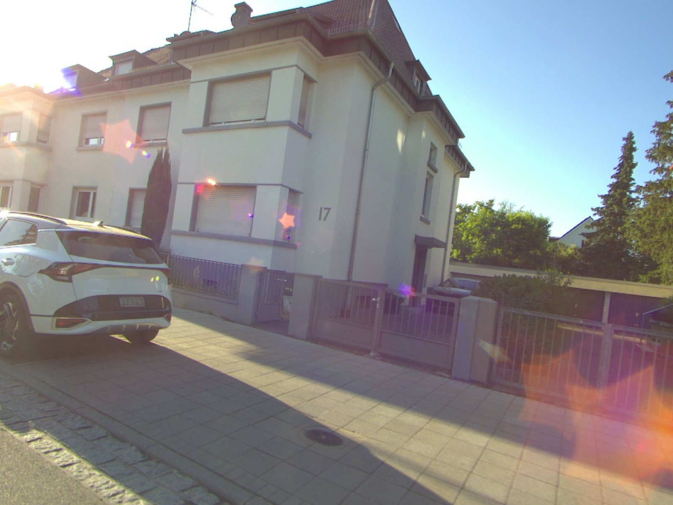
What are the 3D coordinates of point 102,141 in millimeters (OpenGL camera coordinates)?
(-9615, 4376, -16944)

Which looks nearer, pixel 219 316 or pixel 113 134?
pixel 219 316

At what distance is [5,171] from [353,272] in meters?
17.6

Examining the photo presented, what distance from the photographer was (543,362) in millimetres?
7919

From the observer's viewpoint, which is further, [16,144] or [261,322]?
[16,144]

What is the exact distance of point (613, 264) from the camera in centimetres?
3589

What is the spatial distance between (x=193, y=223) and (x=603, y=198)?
131 ft

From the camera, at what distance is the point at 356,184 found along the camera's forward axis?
39.4ft

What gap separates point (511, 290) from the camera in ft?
32.9

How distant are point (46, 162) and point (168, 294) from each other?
17.9 meters

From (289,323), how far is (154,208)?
717 cm

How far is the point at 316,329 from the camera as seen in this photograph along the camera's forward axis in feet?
25.5

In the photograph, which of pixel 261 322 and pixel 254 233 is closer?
pixel 261 322

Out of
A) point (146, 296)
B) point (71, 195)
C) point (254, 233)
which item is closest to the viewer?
point (146, 296)

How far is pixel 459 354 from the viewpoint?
6.33 m

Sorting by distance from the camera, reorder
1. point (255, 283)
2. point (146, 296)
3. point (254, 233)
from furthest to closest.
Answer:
point (254, 233) → point (255, 283) → point (146, 296)

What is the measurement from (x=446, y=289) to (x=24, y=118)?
19994mm

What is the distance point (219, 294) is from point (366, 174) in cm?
554

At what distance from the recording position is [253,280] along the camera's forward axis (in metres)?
8.54

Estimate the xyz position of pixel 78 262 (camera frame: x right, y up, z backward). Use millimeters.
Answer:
(-2883, -106, -4567)

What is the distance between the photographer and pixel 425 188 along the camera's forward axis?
1555 cm

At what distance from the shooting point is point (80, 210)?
20290 millimetres

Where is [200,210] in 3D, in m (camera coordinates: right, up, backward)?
(-4.14, 1.24, -12.60)
